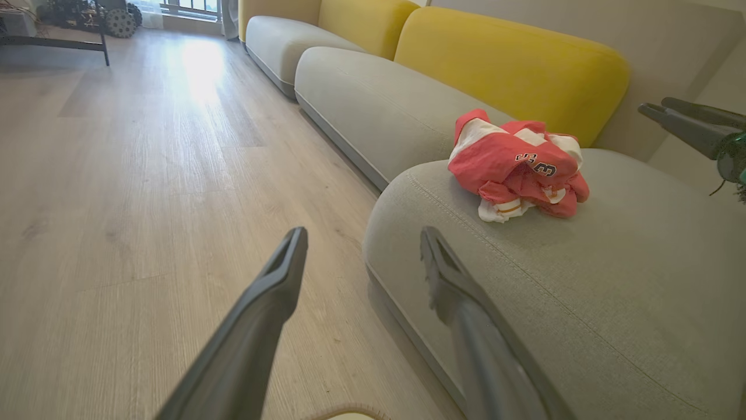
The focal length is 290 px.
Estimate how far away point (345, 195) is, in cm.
104.7
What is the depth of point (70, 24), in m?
2.18
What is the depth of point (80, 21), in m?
2.19
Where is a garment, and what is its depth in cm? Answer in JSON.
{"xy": [516, 162], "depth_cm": 36.2}
